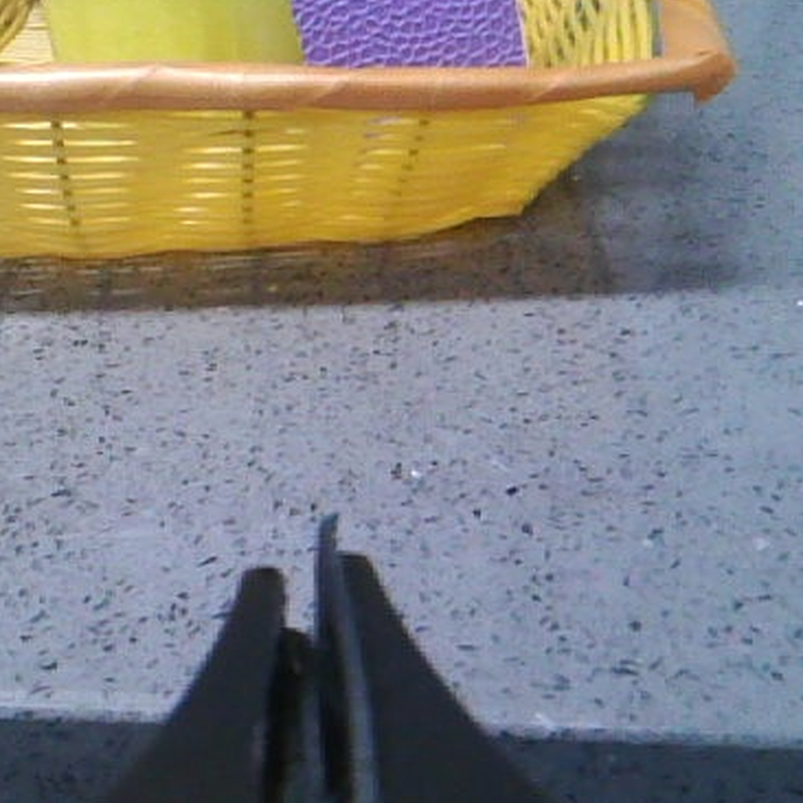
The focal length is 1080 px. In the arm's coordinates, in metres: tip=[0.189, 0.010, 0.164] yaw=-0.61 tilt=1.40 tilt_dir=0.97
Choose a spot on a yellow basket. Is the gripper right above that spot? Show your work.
Yellow basket: at (145, 167)
Where the gripper would land: below the image
Gap right in the image ≈ -0.040 m
Gap up in the image ≈ 0.178 m
Image right, in the arm's axes = (cos(yaw), sin(yaw)) = (cos(-0.61), sin(-0.61)) = (0.820, -0.573)
Image up, in the arm's axes = (-sin(yaw), cos(yaw)) = (0.573, 0.820)
Move = gap right × image right + gap up × image up = -0.040 × (0.820, -0.573) + 0.178 × (0.573, 0.820) = (0.069, 0.169) m
New position = tip + move = (0.189, 0.010) + (0.069, 0.169) = (0.258, 0.179) m
Distance to move = √(0.069² + 0.169²) = 0.183 m
Lined up (within 0.02 m)? 0.183 ≥ 0.02, so no
